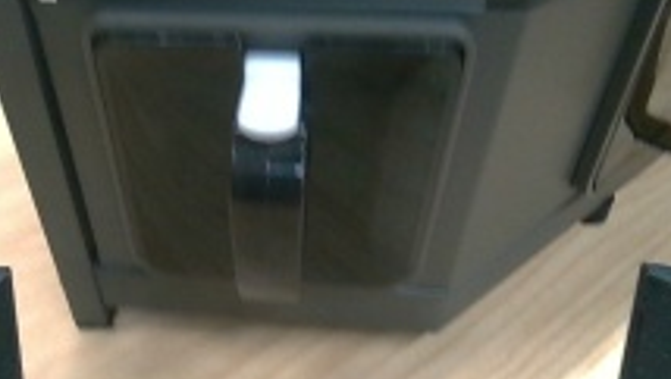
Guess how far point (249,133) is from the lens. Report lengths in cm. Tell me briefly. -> Looking through the camera, point (249,133) is about 14.1 cm away.
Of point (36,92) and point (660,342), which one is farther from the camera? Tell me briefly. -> For point (660,342) versus point (36,92), the deeper object is point (36,92).
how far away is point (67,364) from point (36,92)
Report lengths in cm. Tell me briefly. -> The 3D distance between point (36,92) and point (67,364) comes to 9.9 cm.
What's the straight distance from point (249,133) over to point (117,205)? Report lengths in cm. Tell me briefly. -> The distance of point (249,133) from point (117,205) is about 6.6 cm.
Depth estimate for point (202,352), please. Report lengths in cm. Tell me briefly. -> Seen from the camera, point (202,352) lies at a depth of 22.2 cm.
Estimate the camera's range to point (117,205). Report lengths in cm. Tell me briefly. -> In this image, the depth of point (117,205) is roughly 18.7 cm.
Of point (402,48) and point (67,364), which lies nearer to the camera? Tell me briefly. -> Checking point (402,48) against point (67,364), the one with less depth is point (402,48).
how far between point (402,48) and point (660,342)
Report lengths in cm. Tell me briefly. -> The distance from point (402,48) to point (660,342) is 8.2 cm.
